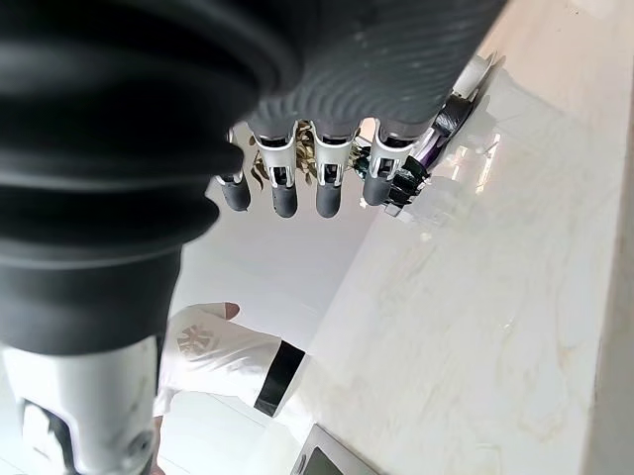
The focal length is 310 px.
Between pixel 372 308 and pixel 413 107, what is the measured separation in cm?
54.5

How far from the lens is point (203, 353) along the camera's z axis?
44.81 inches

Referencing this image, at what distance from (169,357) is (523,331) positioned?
116.6 cm

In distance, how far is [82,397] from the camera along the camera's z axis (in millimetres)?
56

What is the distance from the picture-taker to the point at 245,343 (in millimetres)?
1164

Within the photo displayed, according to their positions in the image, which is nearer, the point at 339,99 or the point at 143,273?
the point at 143,273

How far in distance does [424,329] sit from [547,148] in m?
0.228

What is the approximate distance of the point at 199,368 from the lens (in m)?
1.133

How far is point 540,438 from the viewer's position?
6.80 inches

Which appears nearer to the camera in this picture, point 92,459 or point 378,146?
point 92,459

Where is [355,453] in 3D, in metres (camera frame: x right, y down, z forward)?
(0.059, 0.222, 0.352)

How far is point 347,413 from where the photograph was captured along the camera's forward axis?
436mm

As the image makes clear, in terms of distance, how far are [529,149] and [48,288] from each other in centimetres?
45.2

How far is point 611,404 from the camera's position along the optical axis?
158 millimetres

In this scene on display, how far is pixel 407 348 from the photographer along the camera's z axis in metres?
0.368

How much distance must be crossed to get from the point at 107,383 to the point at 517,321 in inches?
10.23

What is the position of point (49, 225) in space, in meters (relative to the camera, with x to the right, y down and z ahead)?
(-0.035, -0.004, 0.043)

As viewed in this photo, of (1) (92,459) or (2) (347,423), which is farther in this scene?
(2) (347,423)

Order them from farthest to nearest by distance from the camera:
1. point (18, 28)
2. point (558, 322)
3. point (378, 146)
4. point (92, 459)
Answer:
point (558, 322) > point (378, 146) > point (92, 459) > point (18, 28)

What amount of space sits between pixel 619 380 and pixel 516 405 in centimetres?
5.4

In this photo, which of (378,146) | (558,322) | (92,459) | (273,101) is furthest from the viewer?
(558,322)

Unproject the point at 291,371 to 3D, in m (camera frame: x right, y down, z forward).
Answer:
(-0.038, 0.410, 1.102)

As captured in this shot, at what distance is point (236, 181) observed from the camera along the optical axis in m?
0.179
